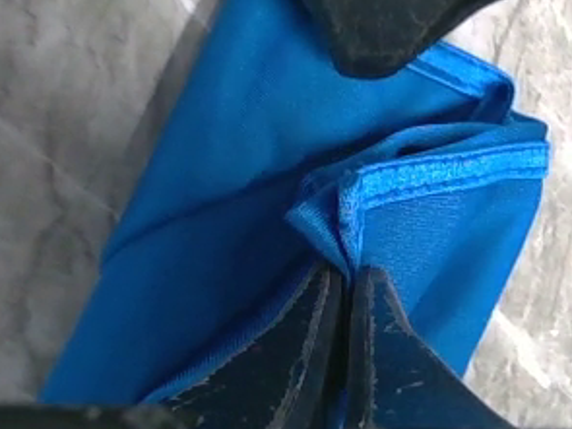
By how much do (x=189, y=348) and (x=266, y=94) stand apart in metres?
0.05

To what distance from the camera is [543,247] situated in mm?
212

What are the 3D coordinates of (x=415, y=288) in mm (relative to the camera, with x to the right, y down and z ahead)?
(28, 16, 164)

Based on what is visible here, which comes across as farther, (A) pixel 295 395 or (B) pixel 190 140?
(B) pixel 190 140

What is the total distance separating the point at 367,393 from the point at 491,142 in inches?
3.62

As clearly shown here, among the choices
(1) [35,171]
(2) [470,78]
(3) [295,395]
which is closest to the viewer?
(3) [295,395]

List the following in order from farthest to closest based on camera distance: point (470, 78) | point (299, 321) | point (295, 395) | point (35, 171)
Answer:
1. point (470, 78)
2. point (35, 171)
3. point (299, 321)
4. point (295, 395)

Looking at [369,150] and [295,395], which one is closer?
[295,395]

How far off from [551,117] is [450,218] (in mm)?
63

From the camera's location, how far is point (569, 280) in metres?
0.22

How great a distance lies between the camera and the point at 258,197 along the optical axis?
0.494 ft

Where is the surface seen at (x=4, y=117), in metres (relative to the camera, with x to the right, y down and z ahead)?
(-0.047, -0.017, 0.134)

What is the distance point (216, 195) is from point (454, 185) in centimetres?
5.0

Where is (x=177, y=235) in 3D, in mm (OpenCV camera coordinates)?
(-20, 4, 144)

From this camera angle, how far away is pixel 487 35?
0.616 ft

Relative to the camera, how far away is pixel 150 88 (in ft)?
0.48

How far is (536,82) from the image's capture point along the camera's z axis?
0.20 meters

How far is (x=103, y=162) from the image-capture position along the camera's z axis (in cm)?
14.4

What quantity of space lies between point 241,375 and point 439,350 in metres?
0.09

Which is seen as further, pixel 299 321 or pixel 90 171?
pixel 90 171

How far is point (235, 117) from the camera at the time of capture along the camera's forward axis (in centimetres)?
14.7

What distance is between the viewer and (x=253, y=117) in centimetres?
14.9
